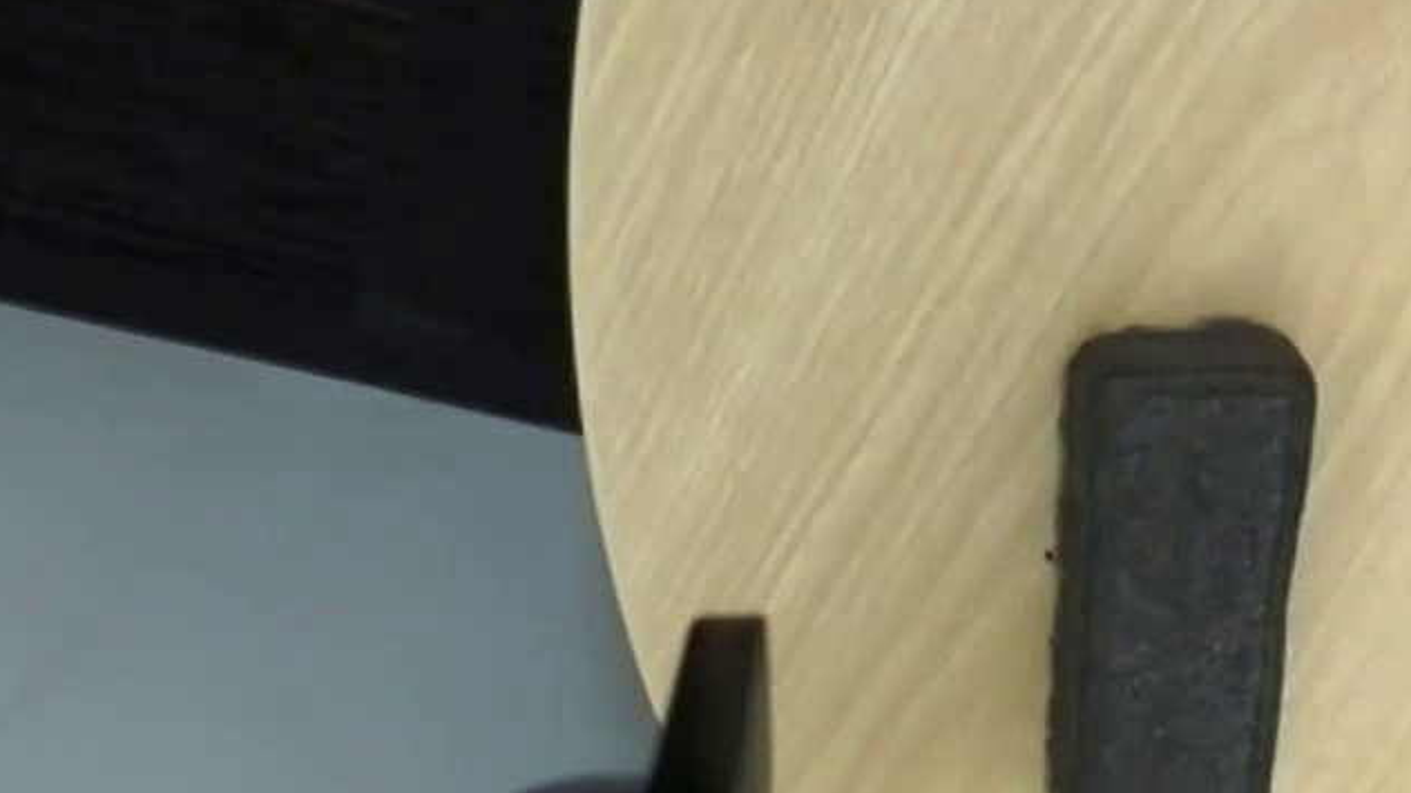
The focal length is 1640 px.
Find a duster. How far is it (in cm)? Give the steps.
Position in the image: (1186, 577)
Edges: (1058, 580), (1289, 591)
Span in pixels = sqrt((1289 - 1058)^2 + (591 - 580)^2) = 231 px
Real span: about 5.0 cm
Depth = focal length * real span / span in pixels = 1640 * 5.0 / 231 = 35.5 cm
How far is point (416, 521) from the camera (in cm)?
87.5
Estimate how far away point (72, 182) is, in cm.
102.2
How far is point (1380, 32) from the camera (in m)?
0.34
